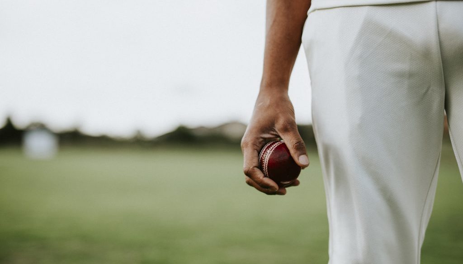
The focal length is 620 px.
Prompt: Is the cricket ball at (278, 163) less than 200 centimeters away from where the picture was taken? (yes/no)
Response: yes

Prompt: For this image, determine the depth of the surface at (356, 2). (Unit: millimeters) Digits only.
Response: 717

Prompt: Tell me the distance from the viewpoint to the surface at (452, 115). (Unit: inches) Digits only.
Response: 28.0

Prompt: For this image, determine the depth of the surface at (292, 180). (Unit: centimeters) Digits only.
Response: 97.7

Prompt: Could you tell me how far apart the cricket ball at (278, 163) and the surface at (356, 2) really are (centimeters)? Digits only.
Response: 31.3

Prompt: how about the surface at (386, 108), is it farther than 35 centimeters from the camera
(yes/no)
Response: yes

